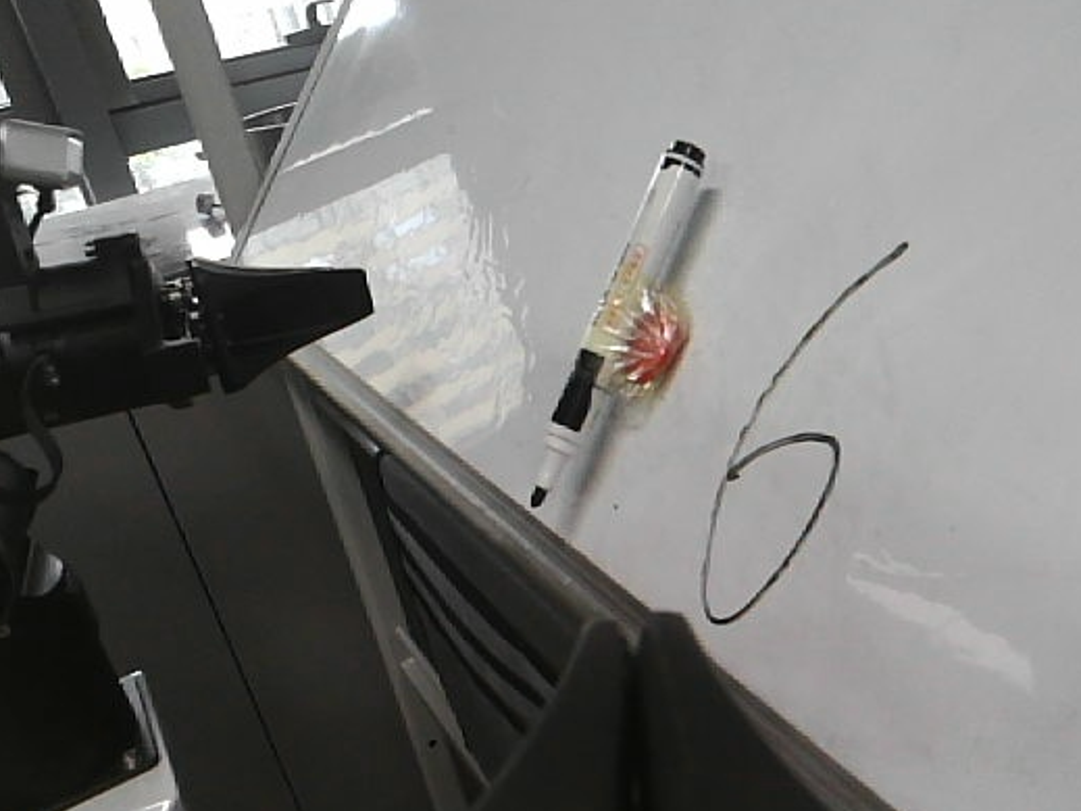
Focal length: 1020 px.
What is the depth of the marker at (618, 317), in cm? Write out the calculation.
Actual size ≈ 13.8 cm
Edge pixels: (537, 505), (693, 146)
Size in the image = √((693 - 537)² + (505 - 146)²) = 391 px
Depth = focal length × actual size / size in the image = 1020 × 13.8 / 391 = 36.0 cm
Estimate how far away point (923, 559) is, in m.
0.26
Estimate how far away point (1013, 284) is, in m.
0.27
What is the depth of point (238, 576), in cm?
111.1
